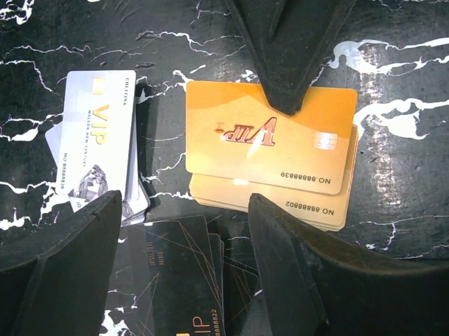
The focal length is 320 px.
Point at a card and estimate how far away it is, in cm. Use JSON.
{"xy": [251, 144], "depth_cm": 17.8}
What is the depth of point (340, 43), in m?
0.187
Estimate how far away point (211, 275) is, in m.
0.188
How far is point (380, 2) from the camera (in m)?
0.181
